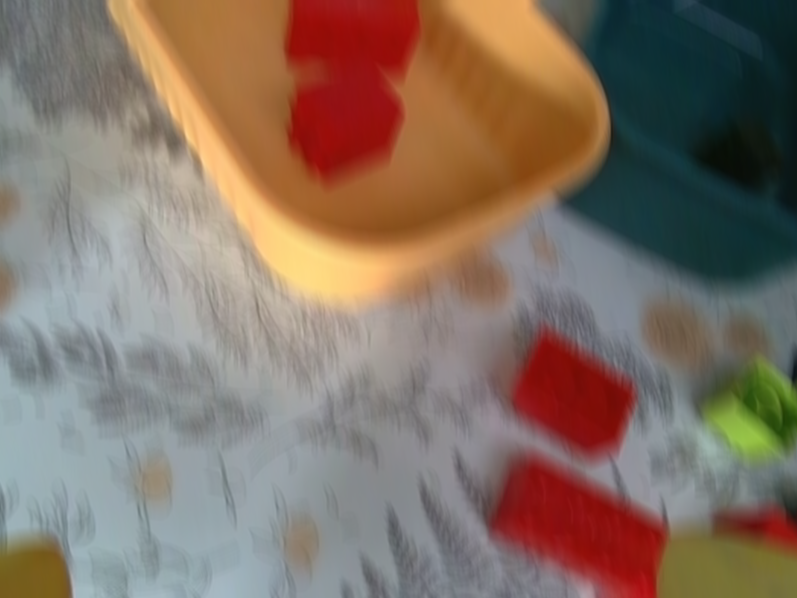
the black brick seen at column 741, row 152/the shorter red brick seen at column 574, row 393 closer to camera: the shorter red brick
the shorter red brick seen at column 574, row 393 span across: 48 millimeters
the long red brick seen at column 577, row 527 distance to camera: 220 millimeters
